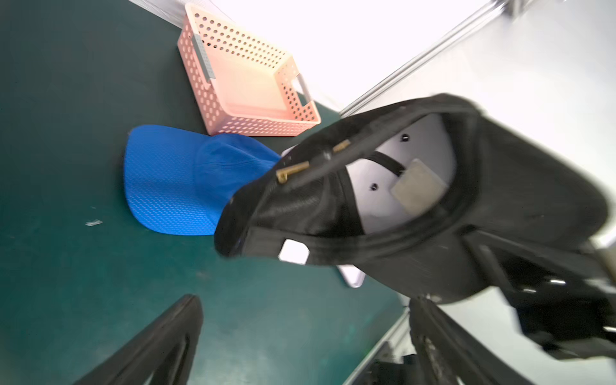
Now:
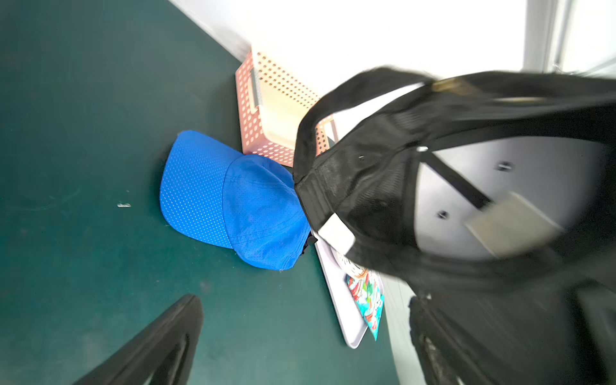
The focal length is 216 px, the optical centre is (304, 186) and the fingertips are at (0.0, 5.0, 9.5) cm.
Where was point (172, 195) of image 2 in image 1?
[142, 199]
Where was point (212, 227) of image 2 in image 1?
[194, 219]
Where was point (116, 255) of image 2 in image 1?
[103, 272]
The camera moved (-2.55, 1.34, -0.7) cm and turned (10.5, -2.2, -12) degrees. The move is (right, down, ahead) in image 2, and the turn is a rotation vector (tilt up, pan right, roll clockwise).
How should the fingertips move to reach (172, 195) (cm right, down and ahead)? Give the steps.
Match in image 1: (142, 199)
Lens distortion: small
Without the rotation = (142, 199) rotated by (-10.5, 2.2, 12) degrees = (149, 205)
Parallax in x = 149 - 172 = -23 px
Pixels from centre = 149 - 304 = -155 px
Depth = (focal length * move right - pixels from centre * move ahead) / parallax = (216 * (-2.55) - (-155) * (-0.7)) / (-23) = (-550.8 - 108.5) / (-23) = -659.3 / (-23) = 28.7 cm
Right of the camera = (x - centre x) * depth / focal length = (172 - 304) * 28.7 / 216 = -17.5 cm
Down from the camera = (y - centre y) * depth / focal length = (195 - 186) * 28.7 / 216 = 1.2 cm
From the fingertips = (right, down, depth) - fingertips = (-17.5, 1.2, 28.7) - (0.0, 5.0, 9.5) = (-17.5, -3.8, 19.2) cm
If I closed now, would that point be between the fingertips? no
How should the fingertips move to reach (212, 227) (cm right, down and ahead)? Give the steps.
Match in image 1: (194, 219)
Lens distortion: small
Without the rotation = (194, 219) rotated by (-10.5, 2.2, 12) degrees = (192, 236)
Parallax in x = 192 - 212 = -20 px
Pixels from centre = 192 - 304 = -112 px
Depth = (focal length * move right - pixels from centre * move ahead) / parallax = (216 * (-2.55) - (-112) * (-0.7)) / (-20) = (-550.8 - 78.4) / (-20) = -629.2 / (-20) = 31.5 cm
Right of the camera: about -13.4 cm
Down from the camera: about 5.6 cm
From the fingertips = (right, down, depth) - fingertips = (-13.4, 5.6, 31.5) - (0.0, 5.0, 9.5) = (-13.4, 0.6, 22.0) cm
If I closed now, would that point be between the fingertips? no
